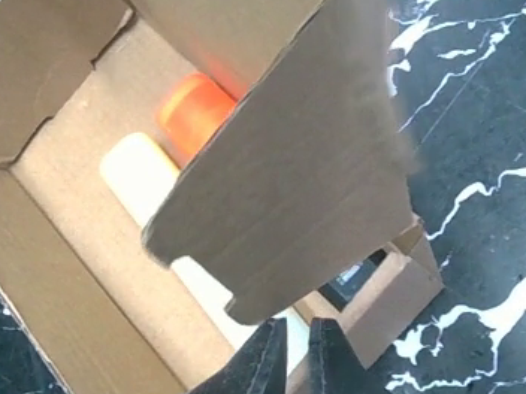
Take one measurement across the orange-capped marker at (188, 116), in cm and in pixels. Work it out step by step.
True span ≈ 2.7 cm
Opposite edges: (169, 140), (216, 85)
Span in the image = √((216 - 169)² + (140 - 85)²) = 72 px
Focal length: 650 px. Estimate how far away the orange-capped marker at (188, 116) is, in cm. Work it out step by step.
Depth = focal length · true span / span in the image = 650 · 2.7 / 72 = 24.4 cm
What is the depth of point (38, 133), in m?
0.276
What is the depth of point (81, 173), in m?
0.265
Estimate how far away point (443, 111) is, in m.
0.221
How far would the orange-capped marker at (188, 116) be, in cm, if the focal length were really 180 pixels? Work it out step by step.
Depth = focal length · true span / span in the image = 180 · 2.7 / 72 = 6.8 cm
